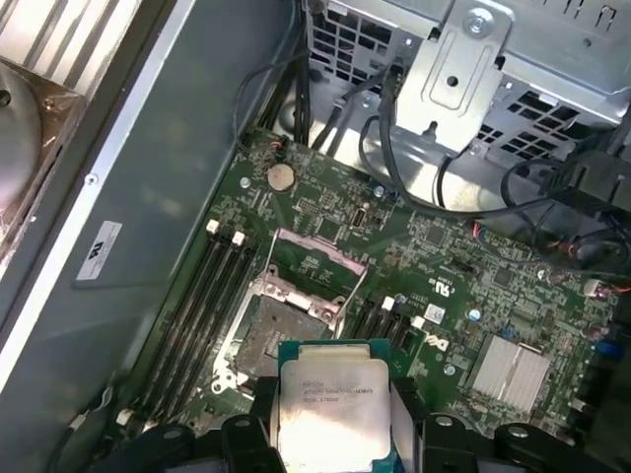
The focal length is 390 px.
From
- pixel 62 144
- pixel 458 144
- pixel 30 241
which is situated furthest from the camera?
pixel 62 144

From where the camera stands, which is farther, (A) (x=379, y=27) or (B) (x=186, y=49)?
(A) (x=379, y=27)

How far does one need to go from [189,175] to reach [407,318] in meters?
0.18

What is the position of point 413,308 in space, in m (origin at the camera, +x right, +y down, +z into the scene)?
(0.074, 0.050, 0.287)

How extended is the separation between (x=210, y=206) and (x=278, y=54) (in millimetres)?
126

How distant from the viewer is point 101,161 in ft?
0.48

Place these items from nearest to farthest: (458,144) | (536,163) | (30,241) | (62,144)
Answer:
1. (30,241)
2. (458,144)
3. (536,163)
4. (62,144)

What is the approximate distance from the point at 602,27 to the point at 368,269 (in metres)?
0.20

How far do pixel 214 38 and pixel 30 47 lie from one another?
0.834 ft

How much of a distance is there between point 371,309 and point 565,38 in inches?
7.94

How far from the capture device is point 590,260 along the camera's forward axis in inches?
11.20

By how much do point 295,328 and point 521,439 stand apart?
0.19 m

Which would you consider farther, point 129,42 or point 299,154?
point 299,154

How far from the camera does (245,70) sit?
0.829 feet

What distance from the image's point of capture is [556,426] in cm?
27.9

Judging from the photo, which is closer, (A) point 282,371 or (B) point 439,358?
(A) point 282,371

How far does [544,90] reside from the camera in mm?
217

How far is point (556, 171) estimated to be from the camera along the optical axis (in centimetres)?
23.8

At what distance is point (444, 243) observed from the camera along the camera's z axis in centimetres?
29.0

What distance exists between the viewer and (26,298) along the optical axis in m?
0.14

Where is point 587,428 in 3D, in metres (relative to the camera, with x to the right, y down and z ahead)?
(0.192, 0.132, 0.272)

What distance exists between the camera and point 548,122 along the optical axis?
0.24 m

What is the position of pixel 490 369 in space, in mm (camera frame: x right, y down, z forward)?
(125, 90, 274)
